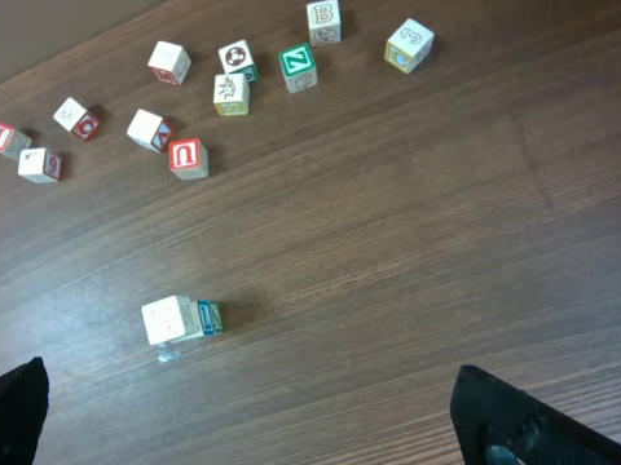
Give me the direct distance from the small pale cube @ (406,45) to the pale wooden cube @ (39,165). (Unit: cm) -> 38.8 cm
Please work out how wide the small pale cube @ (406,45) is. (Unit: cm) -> 3.6 cm
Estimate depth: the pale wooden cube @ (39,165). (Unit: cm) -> 44.6 cm
